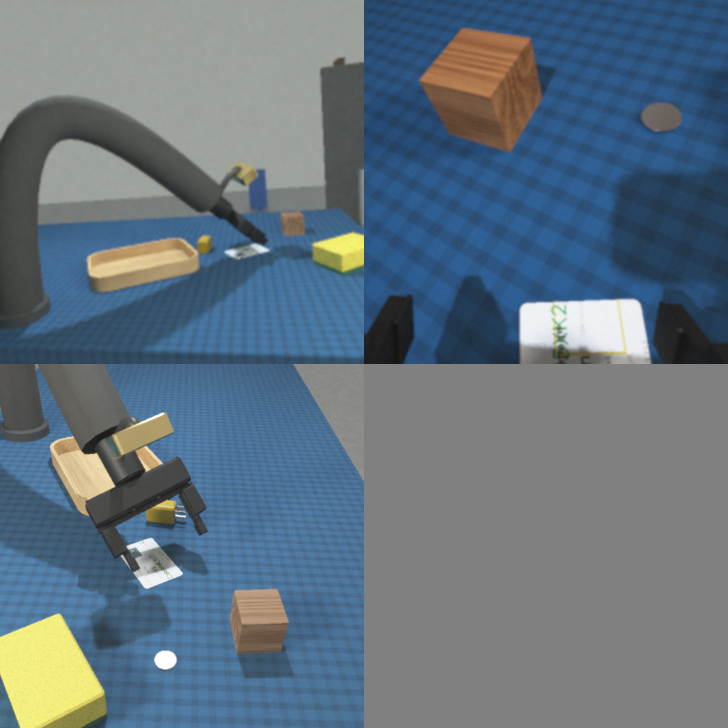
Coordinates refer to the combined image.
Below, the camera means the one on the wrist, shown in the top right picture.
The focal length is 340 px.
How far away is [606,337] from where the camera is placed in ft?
0.493

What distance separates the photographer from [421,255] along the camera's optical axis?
181mm

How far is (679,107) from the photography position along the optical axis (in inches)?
8.30

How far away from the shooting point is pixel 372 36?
301 millimetres

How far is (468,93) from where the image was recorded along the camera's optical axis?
17.5 cm

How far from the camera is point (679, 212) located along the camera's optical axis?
0.176 m

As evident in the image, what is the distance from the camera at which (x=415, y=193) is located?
0.203 m

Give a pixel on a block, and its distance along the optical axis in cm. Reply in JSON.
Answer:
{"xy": [485, 87], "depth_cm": 17.4}

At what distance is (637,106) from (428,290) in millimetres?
161

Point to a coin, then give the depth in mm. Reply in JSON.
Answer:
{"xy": [661, 118], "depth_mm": 206}

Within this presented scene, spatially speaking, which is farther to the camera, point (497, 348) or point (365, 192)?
point (365, 192)

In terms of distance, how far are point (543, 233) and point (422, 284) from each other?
0.224ft

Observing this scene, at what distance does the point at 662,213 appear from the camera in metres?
0.177

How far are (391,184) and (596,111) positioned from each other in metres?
0.137

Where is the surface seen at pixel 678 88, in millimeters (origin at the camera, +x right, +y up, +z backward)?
(82, 58, -218)

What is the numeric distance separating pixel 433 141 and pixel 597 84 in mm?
116

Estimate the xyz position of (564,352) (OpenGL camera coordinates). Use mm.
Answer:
(8, -73, -149)
